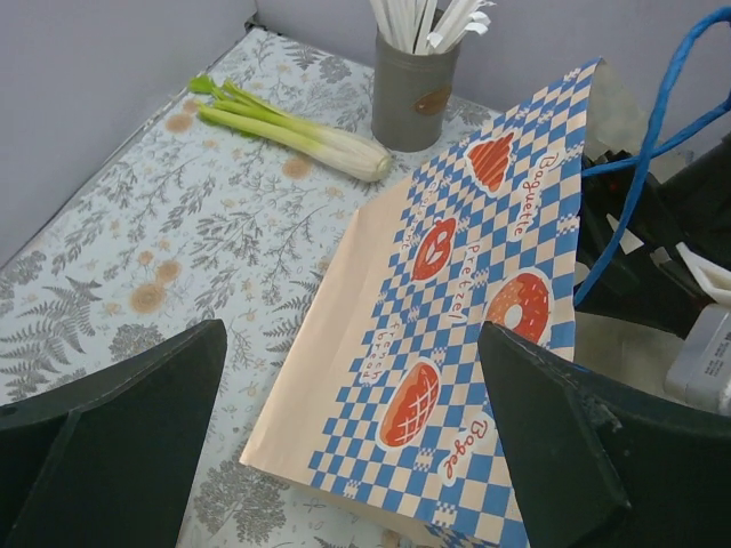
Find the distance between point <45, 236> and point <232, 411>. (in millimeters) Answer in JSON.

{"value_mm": 348}

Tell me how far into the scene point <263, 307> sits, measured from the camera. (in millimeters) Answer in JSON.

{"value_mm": 530}

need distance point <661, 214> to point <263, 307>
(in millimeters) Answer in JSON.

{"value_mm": 415}

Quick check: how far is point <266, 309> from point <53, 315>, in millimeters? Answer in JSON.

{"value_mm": 251}

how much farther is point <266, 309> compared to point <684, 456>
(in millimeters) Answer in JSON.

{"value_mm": 471}

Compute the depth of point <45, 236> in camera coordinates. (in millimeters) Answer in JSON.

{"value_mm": 572}

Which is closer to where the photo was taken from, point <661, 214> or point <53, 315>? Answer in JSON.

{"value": "point <661, 214>"}

